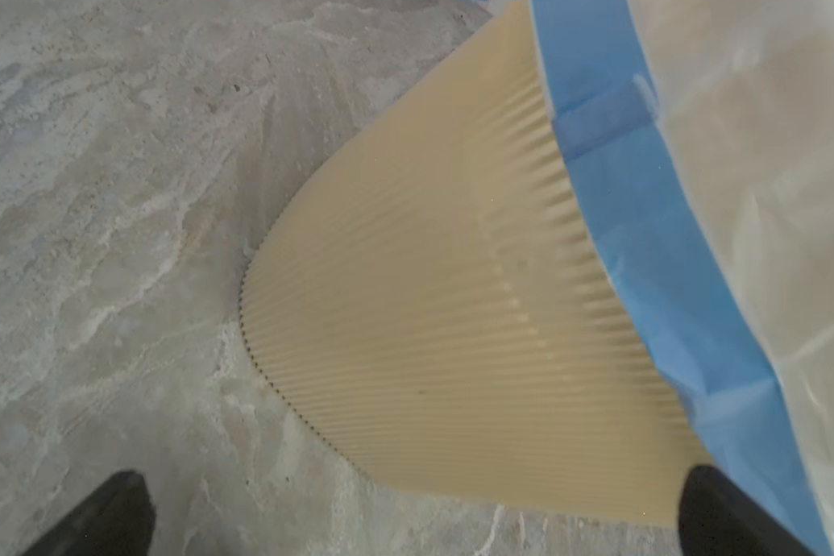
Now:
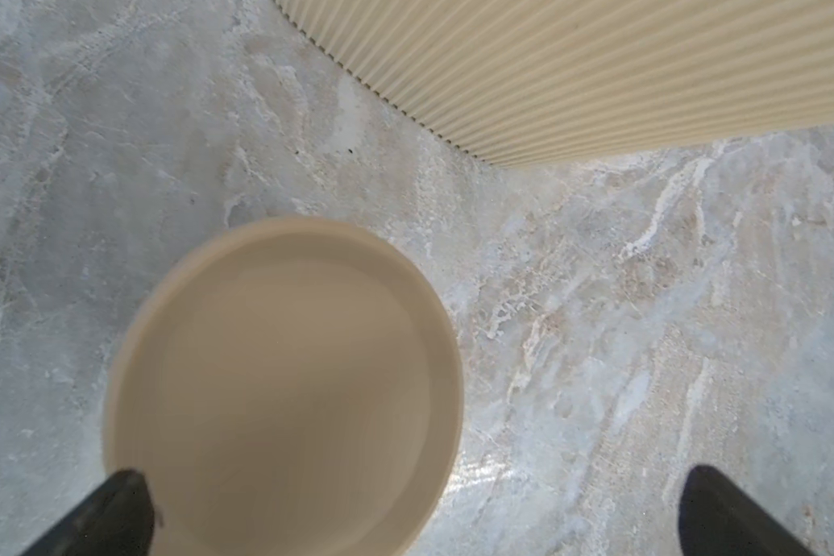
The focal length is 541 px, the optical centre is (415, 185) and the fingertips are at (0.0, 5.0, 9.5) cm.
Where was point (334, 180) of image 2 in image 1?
[272, 507]
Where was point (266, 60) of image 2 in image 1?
[234, 400]
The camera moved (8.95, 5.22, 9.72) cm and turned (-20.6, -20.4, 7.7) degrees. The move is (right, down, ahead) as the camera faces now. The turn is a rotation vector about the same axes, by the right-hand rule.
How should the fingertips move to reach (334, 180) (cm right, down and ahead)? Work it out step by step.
Match in image 1: (272, 507)
Lens distortion: small
Without the rotation = (272, 507) rotated by (20.6, 20.4, -7.7) degrees = (501, 280)
Parallax in x = 501 - 334 = 167 px
Pixels from centre = 501 - 415 = 86 px
Depth = (focal length · move right - pixels from centre · move ahead) / parallax = (541 · 8.95 - 86 · 9.72) / 167 = (4841.95 - 835.92) / 167 = 4006.03 / 167 = 24.0 cm
Right of the camera = (x - centre x) · depth / focal length = (334 - 415) · 24.0 / 541 = -3.6 cm
Down from the camera = (y - centre y) · depth / focal length = (180 - 185) · 24.0 / 541 = -0.2 cm
Offset = (right, down, depth) - fingertips = (-3.6, -0.2, 24.0) - (0.0, 5.0, 9.5) = (-3.6, -5.2, 14.5) cm
Would the fingertips close on that exact spot? no
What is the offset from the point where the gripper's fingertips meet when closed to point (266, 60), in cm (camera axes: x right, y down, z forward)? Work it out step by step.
Match in image 1: (234, 400)
Lens distortion: small
Without the rotation = (234, 400) rotated by (20.6, 20.4, -7.7) degrees = (454, 197)
Parallax in x = 454 - 266 = 188 px
Pixels from centre = 454 - 415 = 39 px
Depth = (focal length · move right - pixels from centre · move ahead) / parallax = (541 · 8.95 - 39 · 9.72) / 188 = (4841.95 - 379.08) / 188 = 4462.87 / 188 = 23.7 cm
Right of the camera ≈ -6.5 cm
Down from the camera ≈ -5.1 cm
Offset = (right, down, depth) - fingertips = (-6.5, -5.1, 23.7) - (0.0, 5.0, 9.5) = (-6.5, -10.1, 14.2) cm
Would the fingertips close on that exact spot? no
